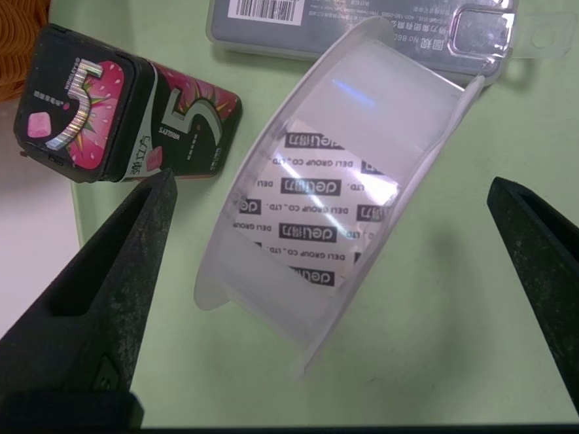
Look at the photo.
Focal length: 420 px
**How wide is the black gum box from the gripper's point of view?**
1.6 inches.

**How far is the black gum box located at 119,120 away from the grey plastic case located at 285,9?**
3.5 inches.

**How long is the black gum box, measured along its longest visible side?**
3.3 inches.

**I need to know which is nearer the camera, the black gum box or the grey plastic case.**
The black gum box.

